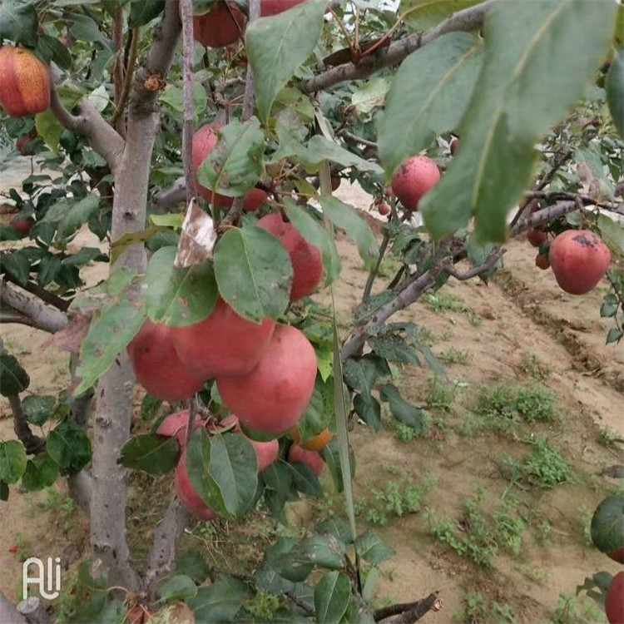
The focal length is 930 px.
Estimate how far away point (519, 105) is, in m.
0.492
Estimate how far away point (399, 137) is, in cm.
60.3
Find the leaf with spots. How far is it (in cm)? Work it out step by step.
Position in the image: (253, 273)
Opposite edges: (236, 229), (270, 318)
Apparent span = √((270 − 236)² + (318 − 229)²) = 95 px
True span ≈ 7.2 cm
Distance from the camera = focal length × true span ÷ apparent span = 930 × 7.2 ÷ 95 = 70.5 cm
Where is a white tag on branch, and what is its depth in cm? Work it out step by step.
Position in the image: (195, 238)
Opposite edges: (188, 267), (200, 208)
Apparent span = √((200 − 188)² + (267 − 208)²) = 60 px
True span ≈ 4.4 cm
Distance from the camera = focal length × true span ÷ apparent span = 930 × 4.4 ÷ 60 = 68.2 cm
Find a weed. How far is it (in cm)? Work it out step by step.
Position in the image: (481, 532)
Opposite edges: (431, 532), (523, 531)
Apparent span = √((523 − 431)² + (532 − 531)²) = 92 px
True span ≈ 21.4 cm
Distance from the camera = focal length × true span ÷ apparent span = 930 × 21.4 ÷ 92 = 216.3 cm
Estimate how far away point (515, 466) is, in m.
2.477
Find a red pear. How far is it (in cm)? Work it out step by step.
Position in the image: (274, 384)
Opposite edges: (244, 424), (307, 339)
Apparent span = √((307 − 244)² + (424 − 339)²) = 106 px
True span ≈ 9.0 cm
Distance from the camera = focal length × true span ÷ apparent span = 930 × 9.0 ÷ 106 = 79.0 cm
